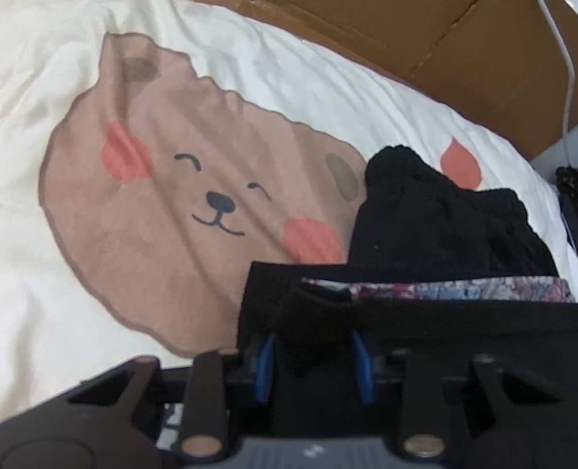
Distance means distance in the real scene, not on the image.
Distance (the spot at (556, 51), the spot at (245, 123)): 0.377 m
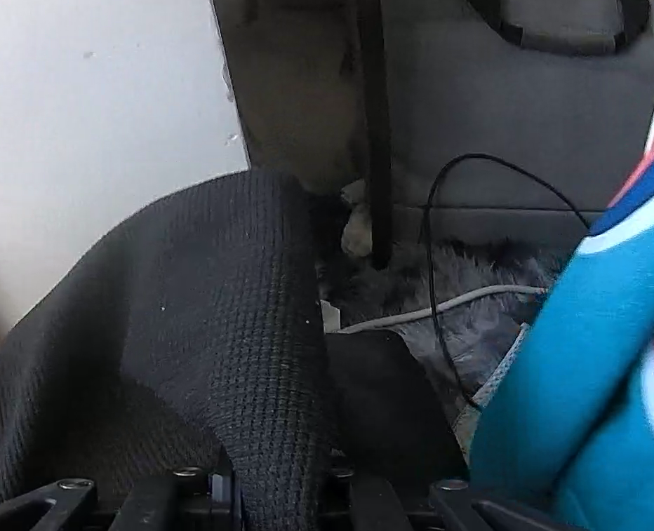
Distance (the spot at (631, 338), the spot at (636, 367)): 0.013 m
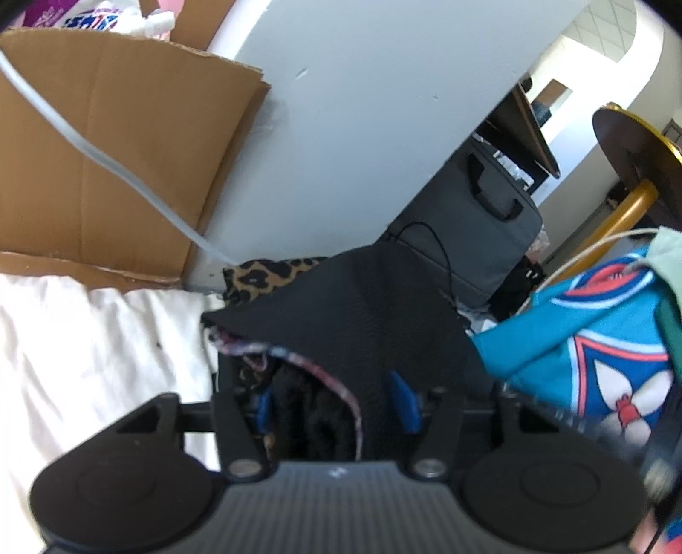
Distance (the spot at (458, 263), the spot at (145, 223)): 0.550 m
